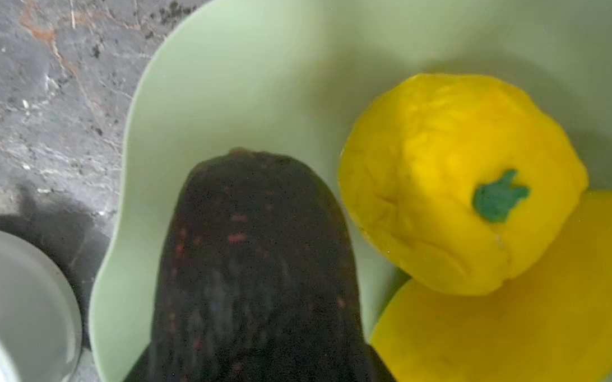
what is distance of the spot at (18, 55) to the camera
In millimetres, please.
Approximately 143 millimetres.
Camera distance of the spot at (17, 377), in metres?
About 0.133 metres.
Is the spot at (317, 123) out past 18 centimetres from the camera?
no
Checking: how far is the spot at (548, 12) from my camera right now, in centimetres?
It's roughly 12.6 centimetres from the lens.
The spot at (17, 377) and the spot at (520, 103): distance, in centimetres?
Best guess: 18.9 centimetres.
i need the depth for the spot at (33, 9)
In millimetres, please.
It's 140 millimetres away.
